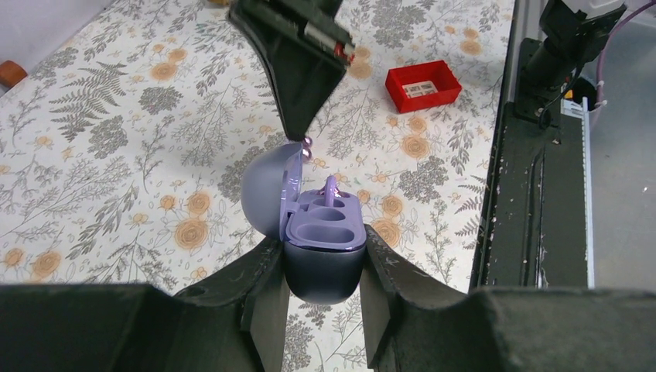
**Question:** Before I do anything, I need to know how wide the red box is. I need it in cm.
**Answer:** 10.8 cm

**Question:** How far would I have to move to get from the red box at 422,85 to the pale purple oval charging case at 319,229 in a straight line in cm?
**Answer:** 49.7 cm

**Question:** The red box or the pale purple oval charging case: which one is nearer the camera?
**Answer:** The pale purple oval charging case

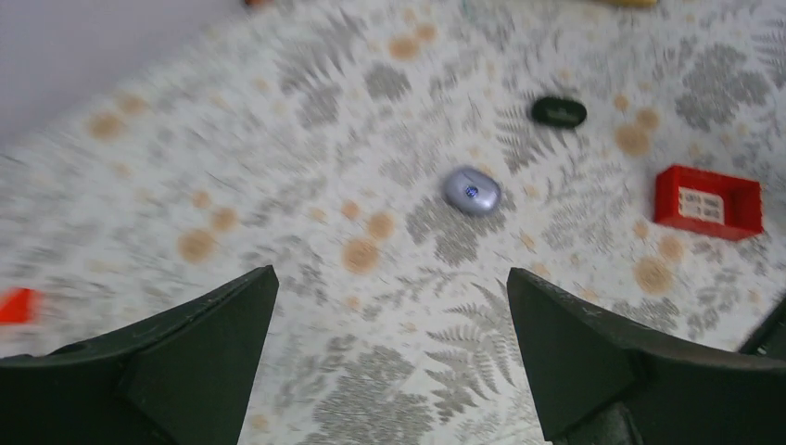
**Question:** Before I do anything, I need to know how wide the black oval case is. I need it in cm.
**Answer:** 3.6 cm

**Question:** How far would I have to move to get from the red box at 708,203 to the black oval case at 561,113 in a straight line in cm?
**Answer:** 20.4 cm

